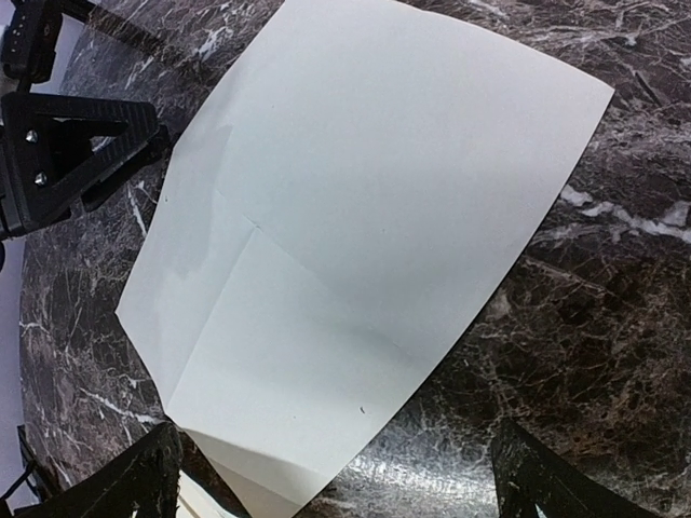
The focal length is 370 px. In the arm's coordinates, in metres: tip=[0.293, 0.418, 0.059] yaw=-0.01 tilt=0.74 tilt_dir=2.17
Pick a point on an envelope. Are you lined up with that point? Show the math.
Envelope: at (373, 164)
Going straight down, the gripper lands at: (393, 409)
Gap right in the picture ≈ -0.006 m
Gap up in the picture ≈ 0.098 m
Picture right, in the arm's axes = (cos(yaw), sin(yaw)) = (cos(-0.01), sin(-0.01)) = (1.000, -0.010)
Picture up, in the arm's axes = (-sin(yaw), cos(yaw)) = (0.010, 1.000)
Move = gap right · picture right + gap up · picture up = -0.006 · (1.000, -0.010) + 0.098 · (0.010, 1.000) = (-0.005, 0.098) m
Goal = tip + move = (0.293, 0.418) + (-0.005, 0.098) = (0.288, 0.516) m
Distance to move = √((-0.005)² + 0.098²) = 0.098 m
Lined up (within 0.02 m)? 0.098 ≥ 0.02, so no
